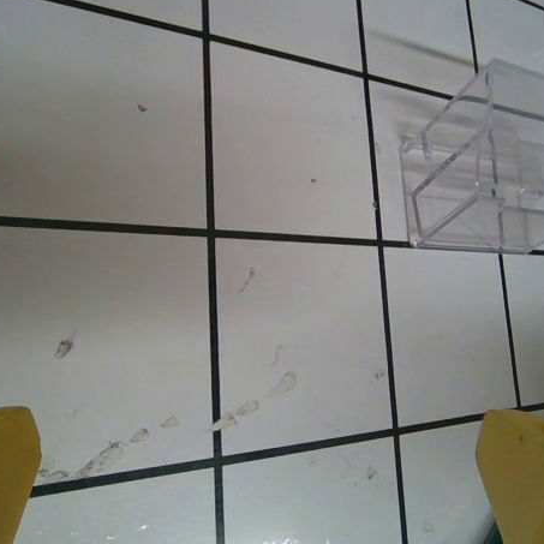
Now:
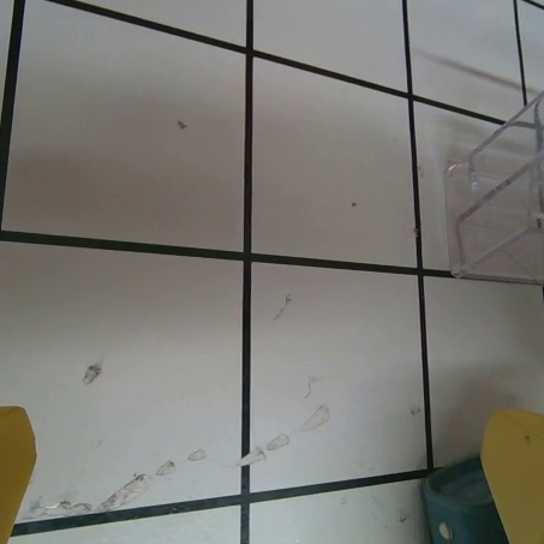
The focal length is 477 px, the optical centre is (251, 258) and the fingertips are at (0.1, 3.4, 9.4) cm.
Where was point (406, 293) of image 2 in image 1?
[367, 264]
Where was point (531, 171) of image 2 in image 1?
[478, 142]
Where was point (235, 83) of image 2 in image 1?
[193, 67]
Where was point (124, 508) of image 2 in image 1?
[101, 474]
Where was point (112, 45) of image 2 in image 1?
[69, 32]
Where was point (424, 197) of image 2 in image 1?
[381, 171]
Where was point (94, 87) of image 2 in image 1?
[53, 73]
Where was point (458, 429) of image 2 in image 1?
[420, 389]
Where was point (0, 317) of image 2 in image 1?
out of view
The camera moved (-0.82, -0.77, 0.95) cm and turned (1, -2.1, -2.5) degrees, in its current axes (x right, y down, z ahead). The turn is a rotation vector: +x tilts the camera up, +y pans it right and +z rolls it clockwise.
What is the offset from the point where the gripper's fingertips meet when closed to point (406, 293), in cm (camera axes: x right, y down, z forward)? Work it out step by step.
Same point in image 1: (367, 264)
Lens distortion: small
With the camera's turn undone = (367, 264) rotated by (-1, 2.1, 2.5) degrees = (385, 278)
Disparity in x = 385 - 406 = -21 px
Pixels from centre = 385 - 251 = 134 px
Depth = (focal length * move right - pixels from centre * move ahead) / disparity = (477 * (-0.82) - 134 * 0.95) / (-21) = (-391.14 - 127.3) / (-21) = -518.44 / (-21) = 24.7 cm
Right of the camera = (x - centre x) * depth / focal length = (406 - 251) * 24.7 / 477 = 8.0 cm
Down from the camera = (y - centre y) * depth / focal length = (293 - 258) * 24.7 / 477 = 1.8 cm
From the fingertips = (right, down, depth) - fingertips = (8.0, 1.8, 24.7) - (0.1, 3.4, 9.4) = (7.9, -1.6, 15.3) cm
Would closing now pinch that exact spot? no
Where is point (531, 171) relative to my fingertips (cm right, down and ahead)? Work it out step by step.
Same point in image 1: (478, 142)
Lens distortion: small
With the camera's turn undone = (478, 142) rotated by (-1, 2.1, 2.5) degrees = (504, 159)
Disparity in x = 504 - 531 = -27 px
Pixels from centre = 504 - 251 = 253 px
Depth = (focal length * move right - pixels from centre * move ahead) / disparity = (477 * (-0.82) - 253 * 0.95) / (-27) = (-391.14 - 240.35) / (-27) = -631.49 / (-27) = 23.4 cm
Right of the camera ~ 13.9 cm
Down from the camera ~ -4.3 cm
From the fingertips = (right, down, depth) - fingertips = (13.9, -4.3, 23.4) - (0.1, 3.4, 9.4) = (13.8, -7.7, 14.0) cm
Would closing now pinch that exact spot? no
